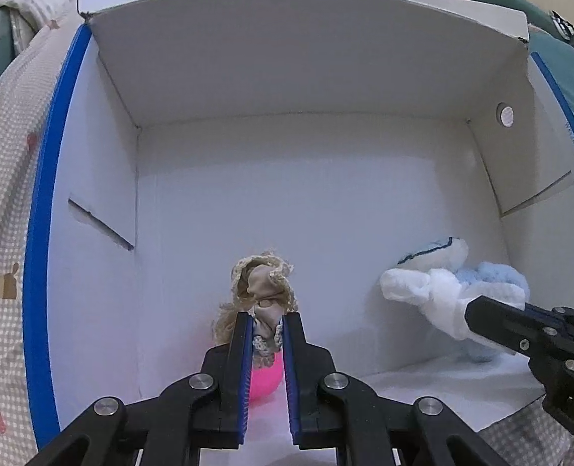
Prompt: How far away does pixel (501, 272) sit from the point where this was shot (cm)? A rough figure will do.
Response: 19 cm.

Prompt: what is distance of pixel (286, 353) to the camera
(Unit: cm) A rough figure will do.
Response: 10 cm.

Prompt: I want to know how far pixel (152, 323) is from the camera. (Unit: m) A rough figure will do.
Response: 0.19 m.

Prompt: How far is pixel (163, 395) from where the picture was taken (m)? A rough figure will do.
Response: 0.07 m.

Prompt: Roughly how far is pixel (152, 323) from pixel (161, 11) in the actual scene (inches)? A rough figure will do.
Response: 8 in.

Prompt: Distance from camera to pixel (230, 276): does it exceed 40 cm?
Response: No.

